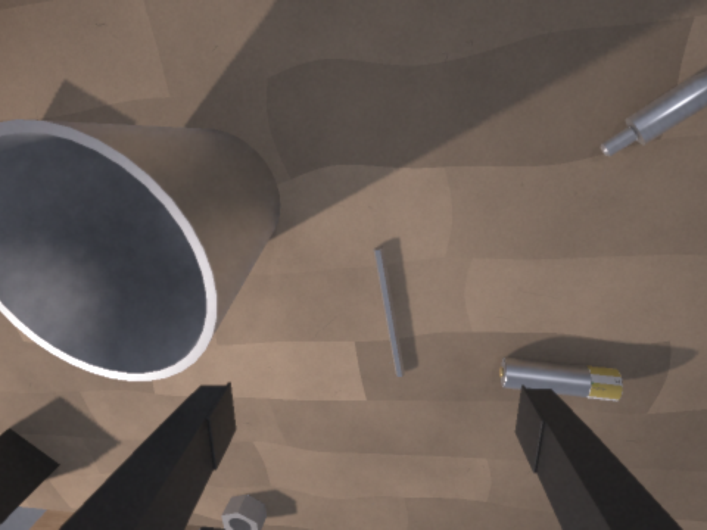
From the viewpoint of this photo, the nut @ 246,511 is 0.28 m away.
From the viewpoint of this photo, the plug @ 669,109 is 0.12 m away.
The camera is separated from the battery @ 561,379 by 0.17 m.
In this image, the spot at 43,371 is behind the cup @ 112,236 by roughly 0.11 m.
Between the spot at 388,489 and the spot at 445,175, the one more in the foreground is the spot at 445,175.
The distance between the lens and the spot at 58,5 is 0.17 m.
